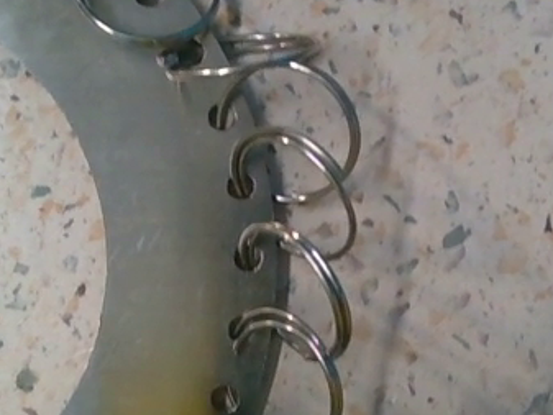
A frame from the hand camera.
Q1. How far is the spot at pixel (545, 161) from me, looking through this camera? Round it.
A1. 11 centimetres from the camera.

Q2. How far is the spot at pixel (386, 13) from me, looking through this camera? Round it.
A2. 11 centimetres from the camera.

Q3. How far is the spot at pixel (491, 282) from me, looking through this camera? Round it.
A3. 11 centimetres from the camera.

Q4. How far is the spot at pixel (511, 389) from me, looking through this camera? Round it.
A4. 11 centimetres from the camera.

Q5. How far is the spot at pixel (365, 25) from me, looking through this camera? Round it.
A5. 11 centimetres from the camera.

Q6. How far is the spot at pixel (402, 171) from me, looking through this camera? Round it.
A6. 11 centimetres from the camera.

